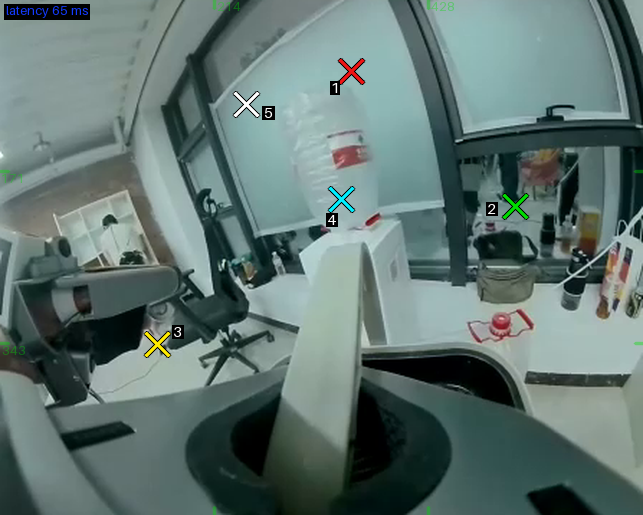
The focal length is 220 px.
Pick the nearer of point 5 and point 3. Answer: point 5
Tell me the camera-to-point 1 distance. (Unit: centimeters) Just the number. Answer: 91.5
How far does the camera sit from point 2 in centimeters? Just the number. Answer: 90.2
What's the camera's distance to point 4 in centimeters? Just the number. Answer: 64.6
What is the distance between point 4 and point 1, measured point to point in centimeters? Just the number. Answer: 83.9
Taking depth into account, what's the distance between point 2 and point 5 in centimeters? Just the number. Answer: 189.8
